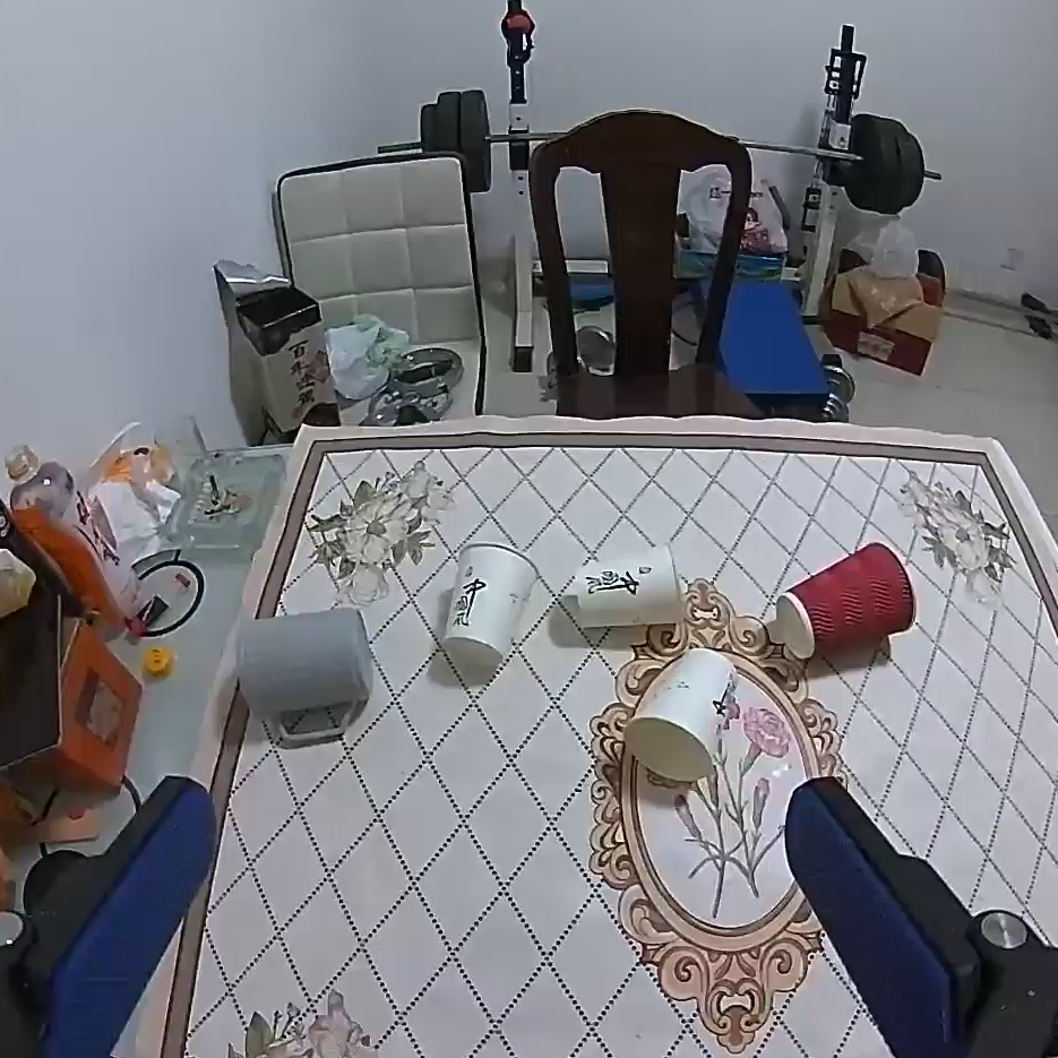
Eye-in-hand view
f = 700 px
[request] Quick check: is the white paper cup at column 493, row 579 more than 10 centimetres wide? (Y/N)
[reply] N
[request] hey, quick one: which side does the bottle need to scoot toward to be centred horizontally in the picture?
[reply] Right
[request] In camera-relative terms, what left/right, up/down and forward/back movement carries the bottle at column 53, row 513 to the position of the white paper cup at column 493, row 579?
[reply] 40.0 centimetres to the right, 6.1 centimetres down, 5.3 centimetres forward
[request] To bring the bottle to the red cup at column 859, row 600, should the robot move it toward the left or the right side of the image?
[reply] Right
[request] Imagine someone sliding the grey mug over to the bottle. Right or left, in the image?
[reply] Left
